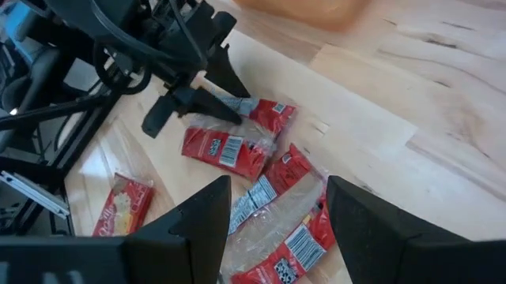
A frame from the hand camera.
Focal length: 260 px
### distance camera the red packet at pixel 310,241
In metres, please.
0.257 metres.

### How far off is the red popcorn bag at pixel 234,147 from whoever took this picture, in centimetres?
34.2 centimetres.

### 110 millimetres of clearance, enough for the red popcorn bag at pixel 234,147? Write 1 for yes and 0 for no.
1

